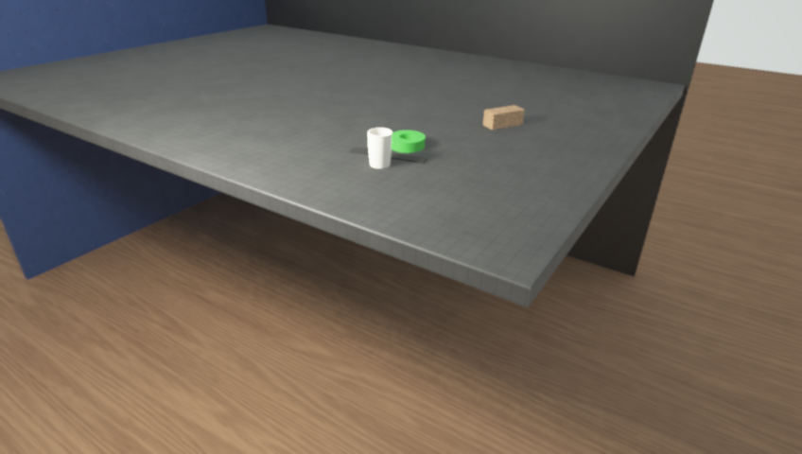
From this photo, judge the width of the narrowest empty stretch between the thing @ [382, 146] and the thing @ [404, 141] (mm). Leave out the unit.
49

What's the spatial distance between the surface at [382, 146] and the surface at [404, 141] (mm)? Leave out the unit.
92

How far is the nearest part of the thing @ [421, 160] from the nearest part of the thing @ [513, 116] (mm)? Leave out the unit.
213

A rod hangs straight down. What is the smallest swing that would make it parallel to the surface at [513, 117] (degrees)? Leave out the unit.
0

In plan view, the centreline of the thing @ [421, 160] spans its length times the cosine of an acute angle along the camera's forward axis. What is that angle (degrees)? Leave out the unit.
70

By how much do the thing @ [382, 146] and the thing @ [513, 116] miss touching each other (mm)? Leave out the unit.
268

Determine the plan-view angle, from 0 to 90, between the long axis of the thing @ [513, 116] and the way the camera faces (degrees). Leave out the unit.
63

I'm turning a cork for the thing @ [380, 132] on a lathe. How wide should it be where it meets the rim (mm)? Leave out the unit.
37

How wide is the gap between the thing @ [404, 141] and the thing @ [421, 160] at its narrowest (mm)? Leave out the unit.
17

